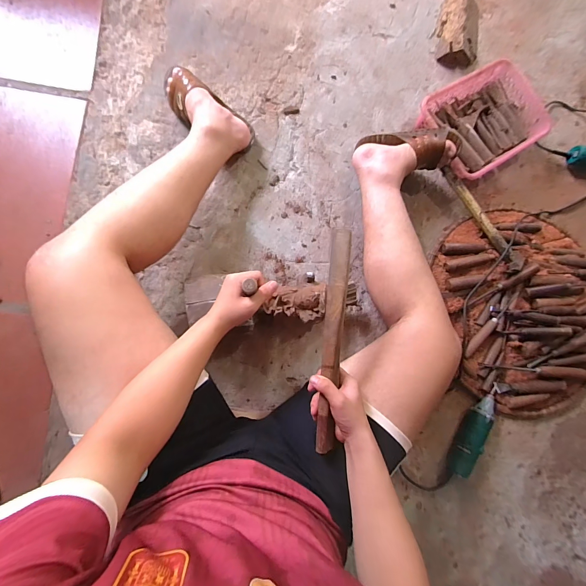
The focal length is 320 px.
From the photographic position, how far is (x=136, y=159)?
73.4cm

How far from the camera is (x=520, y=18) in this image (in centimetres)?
87.0

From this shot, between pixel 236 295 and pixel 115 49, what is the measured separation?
28.58 inches

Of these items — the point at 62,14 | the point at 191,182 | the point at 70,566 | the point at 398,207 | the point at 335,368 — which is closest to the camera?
the point at 70,566

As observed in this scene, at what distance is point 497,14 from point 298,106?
2.048 feet

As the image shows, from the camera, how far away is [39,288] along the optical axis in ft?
1.500

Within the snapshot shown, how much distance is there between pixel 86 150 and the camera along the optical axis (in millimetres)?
727

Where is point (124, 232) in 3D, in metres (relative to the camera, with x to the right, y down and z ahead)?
(-0.274, -0.098, 0.522)

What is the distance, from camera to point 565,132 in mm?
854

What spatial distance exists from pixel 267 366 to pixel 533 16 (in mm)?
1163

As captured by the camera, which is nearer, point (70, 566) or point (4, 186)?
point (70, 566)

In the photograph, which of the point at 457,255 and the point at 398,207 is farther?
the point at 457,255

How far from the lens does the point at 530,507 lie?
71.0cm

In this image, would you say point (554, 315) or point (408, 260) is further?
point (554, 315)

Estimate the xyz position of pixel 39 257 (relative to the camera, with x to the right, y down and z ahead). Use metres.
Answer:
(-0.379, -0.053, 0.478)

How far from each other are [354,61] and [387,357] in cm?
74.4

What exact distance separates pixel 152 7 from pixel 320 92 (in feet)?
1.520

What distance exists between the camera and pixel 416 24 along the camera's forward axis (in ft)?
2.775

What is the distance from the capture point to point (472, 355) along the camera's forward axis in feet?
2.448

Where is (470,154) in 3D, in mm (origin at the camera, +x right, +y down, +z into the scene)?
(424, -331, 763)

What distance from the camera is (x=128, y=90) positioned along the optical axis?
756mm

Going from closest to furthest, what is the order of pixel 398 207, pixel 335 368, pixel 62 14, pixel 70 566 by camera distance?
pixel 70 566 → pixel 335 368 → pixel 398 207 → pixel 62 14

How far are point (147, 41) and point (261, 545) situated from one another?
3.369ft
